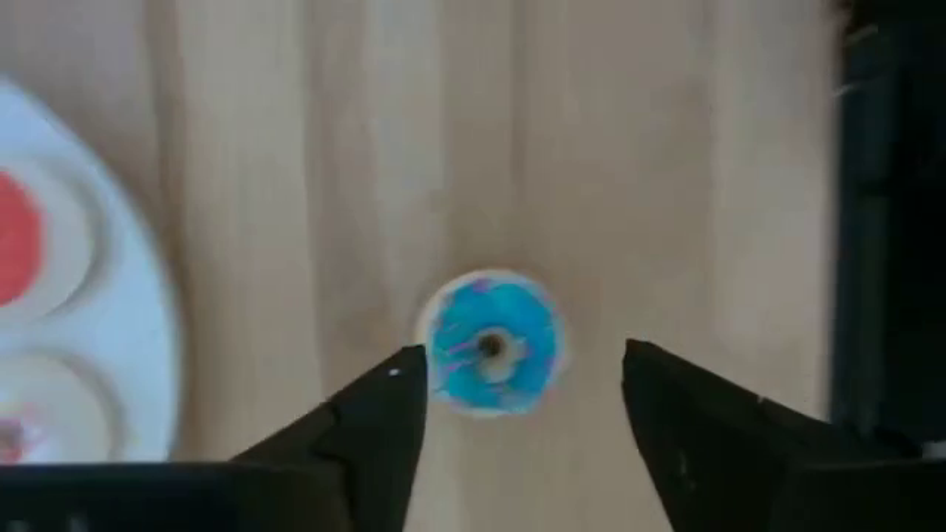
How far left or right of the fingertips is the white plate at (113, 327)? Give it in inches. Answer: 4.9 inches to the left
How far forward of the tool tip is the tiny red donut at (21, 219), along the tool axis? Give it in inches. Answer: around 1.7 inches
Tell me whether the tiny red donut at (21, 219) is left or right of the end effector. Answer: left
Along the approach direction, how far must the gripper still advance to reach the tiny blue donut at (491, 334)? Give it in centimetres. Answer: around 4.4 centimetres
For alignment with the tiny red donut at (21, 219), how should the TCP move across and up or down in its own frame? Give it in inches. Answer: 5.8 inches to the left, 0.8 inches up
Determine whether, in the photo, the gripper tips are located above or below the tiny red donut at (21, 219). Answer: below
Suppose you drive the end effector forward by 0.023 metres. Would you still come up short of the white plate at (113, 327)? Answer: yes
